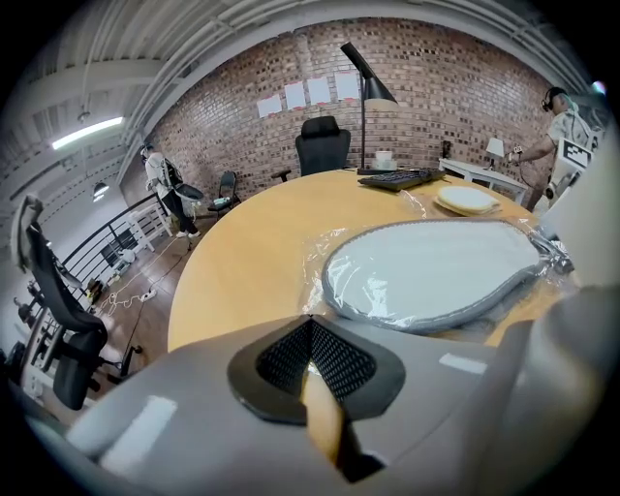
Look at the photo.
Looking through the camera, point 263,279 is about 16.2 centimetres away.
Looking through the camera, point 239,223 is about 30.9 centimetres away.
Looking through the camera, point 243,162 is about 185.6 centimetres away.
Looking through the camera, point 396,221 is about 21.7 centimetres away.
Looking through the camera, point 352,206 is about 28.6 centimetres away.
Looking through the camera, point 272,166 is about 179.9 centimetres away.
